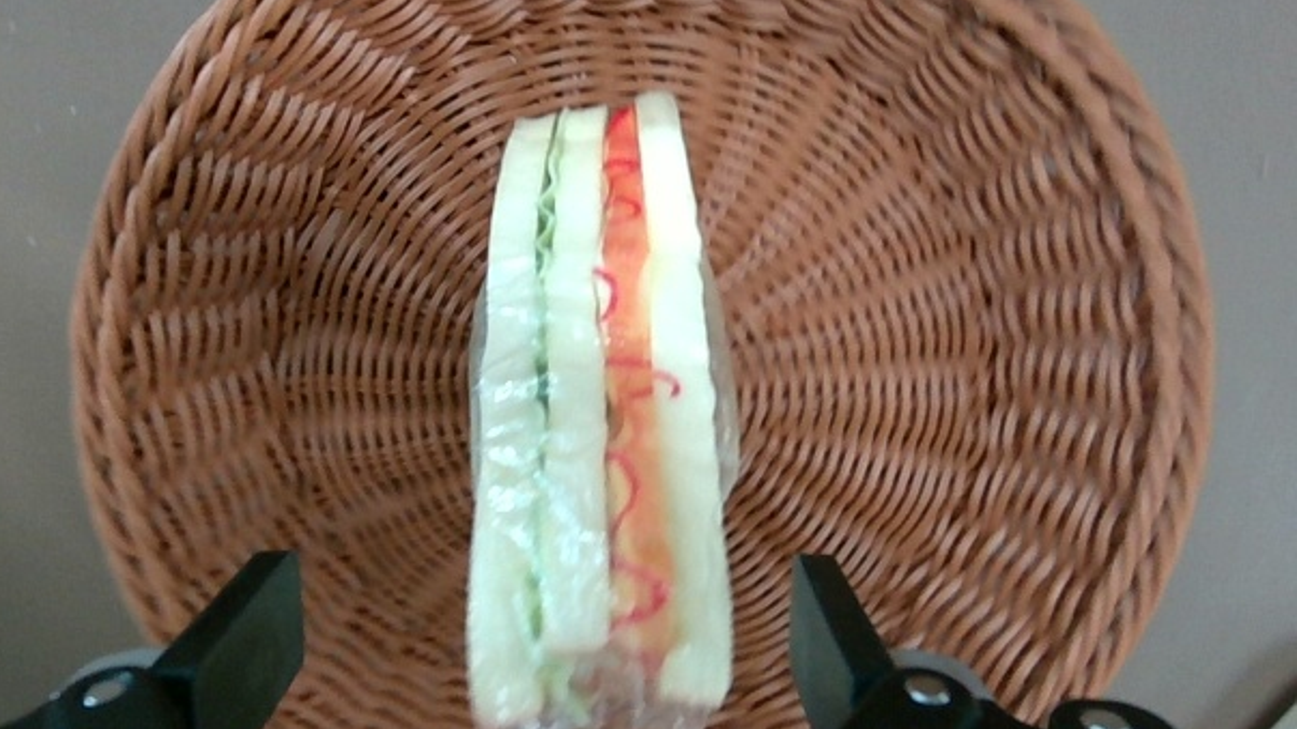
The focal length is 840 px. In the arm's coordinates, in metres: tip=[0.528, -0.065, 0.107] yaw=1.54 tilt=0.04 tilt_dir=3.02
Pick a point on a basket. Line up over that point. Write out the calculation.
Basket: at (945, 211)
Spot straight below the gripper: (552, 566)
Gap right in the picture: about 0.112 m
Gap up in the picture: about 0.065 m
Picture right, in the arm's axes = (cos(yaw), sin(yaw)) = (cos(1.54), sin(1.54)) = (0.031, 1.000)
Picture up, in the arm's axes = (-sin(yaw), cos(yaw)) = (-1.000, 0.031)
Move = gap right * picture right + gap up * picture up = 0.112 * (0.031, 1.000) + 0.065 * (-1.000, 0.031) = (-0.062, 0.114) m
New position = tip + move = (0.528, -0.065) + (-0.062, 0.114) = (0.466, 0.049) m
Distance to move = sqrt((-0.062)^2 + 0.114^2) = 0.130 m
Lined up before moving (within 0.02 m)? 0.130 >= 0.02, so no
